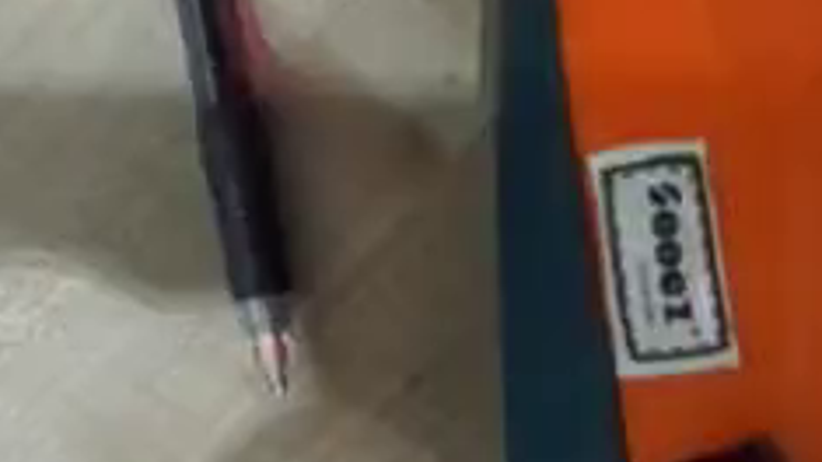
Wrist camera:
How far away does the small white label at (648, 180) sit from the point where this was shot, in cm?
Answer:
about 19.3 centimeters
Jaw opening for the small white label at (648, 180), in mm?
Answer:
about 18 millimeters
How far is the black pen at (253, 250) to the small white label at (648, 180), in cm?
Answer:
about 7.3 centimeters
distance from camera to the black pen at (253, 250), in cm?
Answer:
about 22.4 centimeters
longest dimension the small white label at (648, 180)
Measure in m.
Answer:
about 0.034 meters
